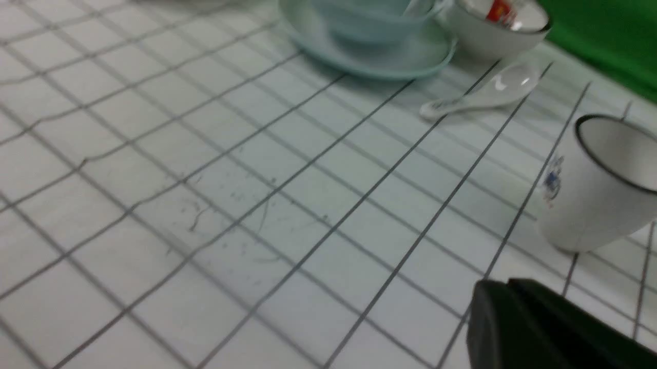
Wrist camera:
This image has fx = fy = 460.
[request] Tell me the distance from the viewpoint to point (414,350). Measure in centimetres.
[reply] Approximately 25.3 cm
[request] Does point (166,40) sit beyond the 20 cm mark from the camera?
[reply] Yes
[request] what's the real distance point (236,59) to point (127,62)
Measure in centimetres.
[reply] Approximately 8.6 cm
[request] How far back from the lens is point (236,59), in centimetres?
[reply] Approximately 40.3 cm
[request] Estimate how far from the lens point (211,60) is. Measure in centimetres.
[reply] Approximately 39.5 cm
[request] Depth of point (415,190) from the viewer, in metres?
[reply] Approximately 0.344 m
